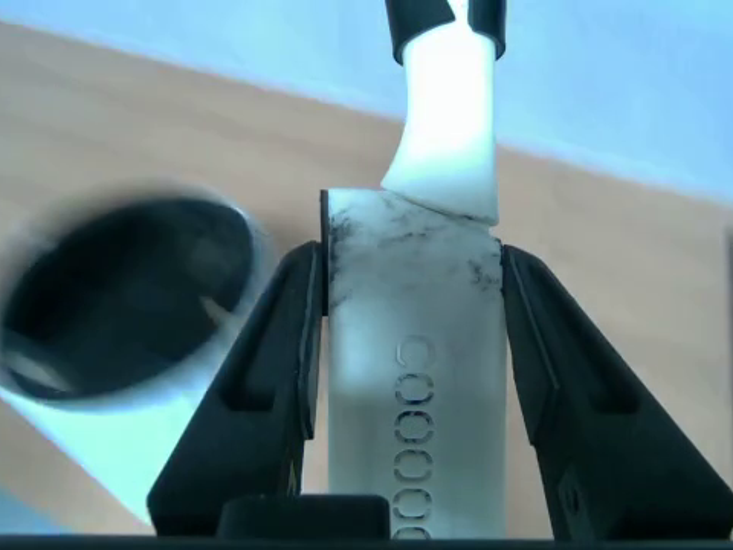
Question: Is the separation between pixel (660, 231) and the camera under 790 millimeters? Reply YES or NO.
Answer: YES

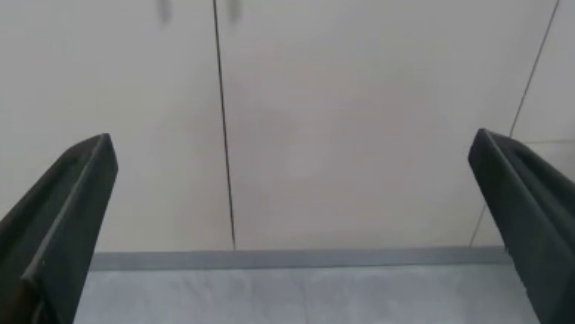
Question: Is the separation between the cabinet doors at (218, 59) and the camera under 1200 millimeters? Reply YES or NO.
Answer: YES

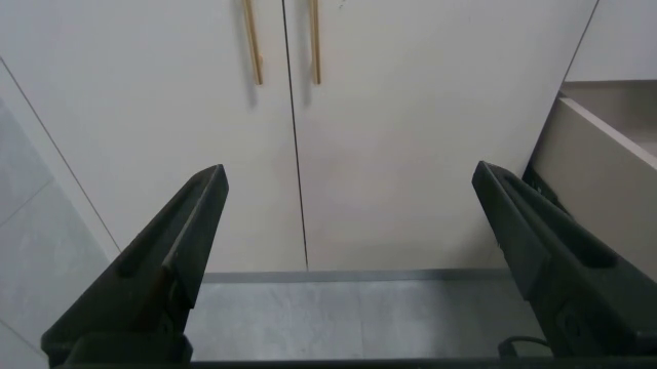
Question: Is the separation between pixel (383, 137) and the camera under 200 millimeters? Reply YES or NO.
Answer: NO

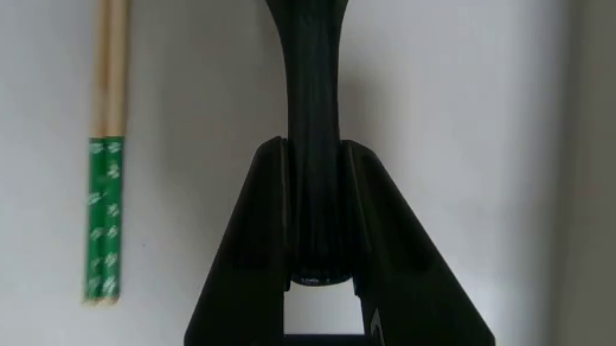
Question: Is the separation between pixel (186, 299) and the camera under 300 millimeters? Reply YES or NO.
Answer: YES

